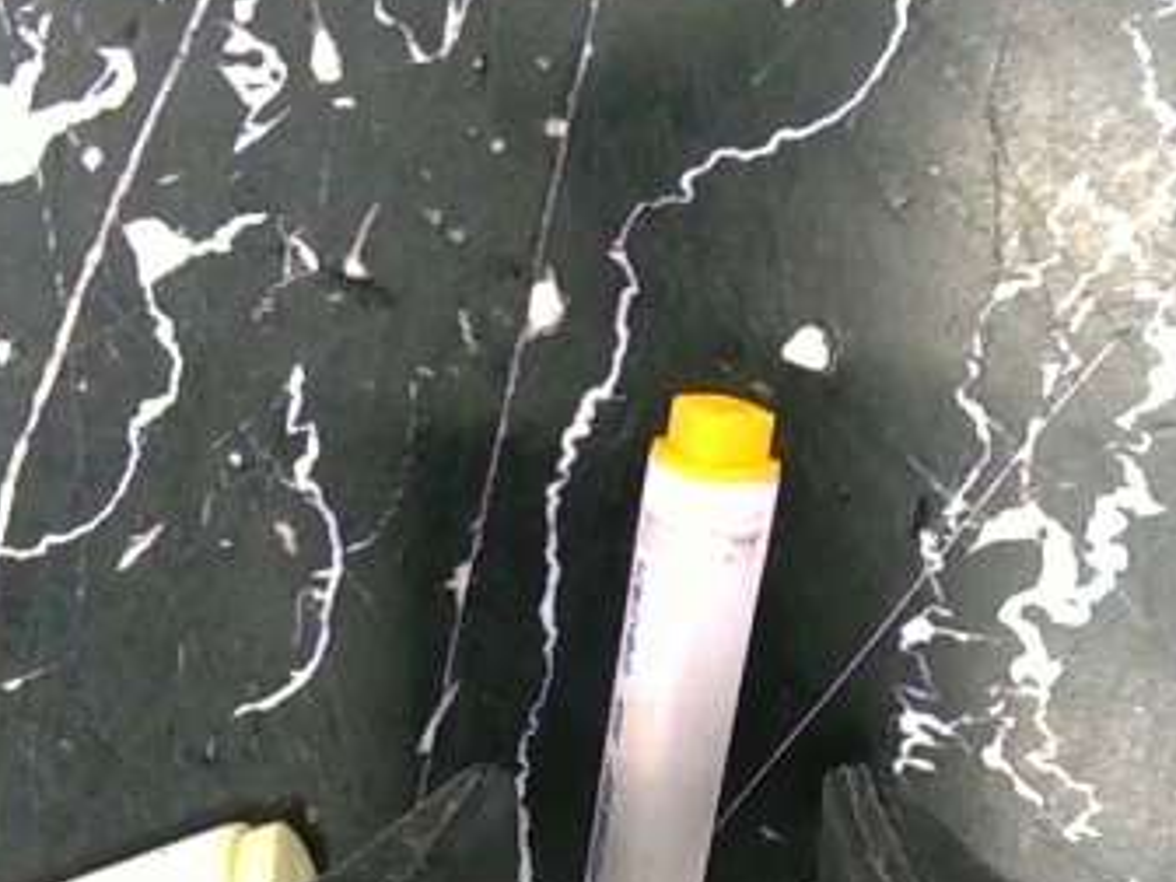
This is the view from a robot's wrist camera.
the yellow cap near x=719, y=432 - width:
0.01 m.
